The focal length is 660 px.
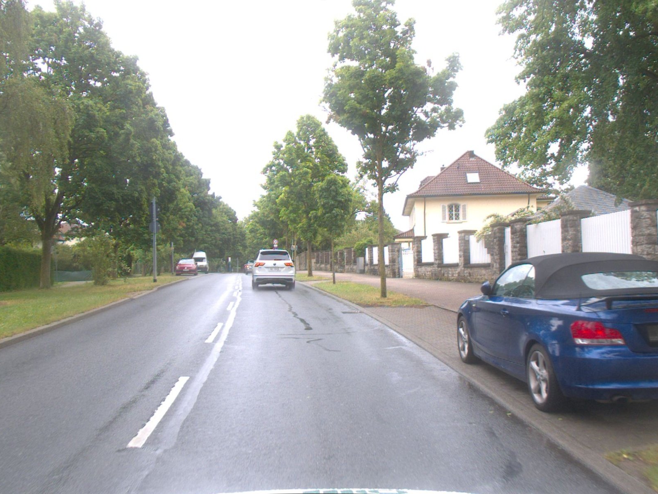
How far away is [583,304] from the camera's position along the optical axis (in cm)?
593

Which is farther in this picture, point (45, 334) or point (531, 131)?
point (531, 131)

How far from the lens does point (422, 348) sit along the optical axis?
1050 centimetres

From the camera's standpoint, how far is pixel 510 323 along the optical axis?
7.21 metres

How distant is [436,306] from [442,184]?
44389 mm

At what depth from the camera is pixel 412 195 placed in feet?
195

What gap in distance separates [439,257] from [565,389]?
23767 mm

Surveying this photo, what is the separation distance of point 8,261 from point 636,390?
34734 millimetres

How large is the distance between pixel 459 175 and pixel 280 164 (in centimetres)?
2629

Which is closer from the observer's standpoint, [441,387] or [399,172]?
[441,387]

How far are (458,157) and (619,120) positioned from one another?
40385 mm

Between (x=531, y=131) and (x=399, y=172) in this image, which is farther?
(x=531, y=131)

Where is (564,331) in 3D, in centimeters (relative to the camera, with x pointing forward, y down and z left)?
(603, 73, -213)

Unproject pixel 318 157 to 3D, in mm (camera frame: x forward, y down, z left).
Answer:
(40318, -5150, 626)

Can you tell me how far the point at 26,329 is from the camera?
11.7m

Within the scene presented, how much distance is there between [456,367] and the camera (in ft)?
28.9

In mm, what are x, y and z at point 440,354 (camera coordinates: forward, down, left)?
(9690, 1489, -1620)

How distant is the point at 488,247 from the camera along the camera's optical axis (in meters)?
24.2

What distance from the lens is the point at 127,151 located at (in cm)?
2679

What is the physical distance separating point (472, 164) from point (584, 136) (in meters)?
36.6

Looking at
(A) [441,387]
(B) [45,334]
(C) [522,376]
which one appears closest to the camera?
(C) [522,376]

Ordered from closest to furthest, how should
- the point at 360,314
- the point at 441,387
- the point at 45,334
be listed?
the point at 441,387
the point at 45,334
the point at 360,314

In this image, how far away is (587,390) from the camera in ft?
18.7
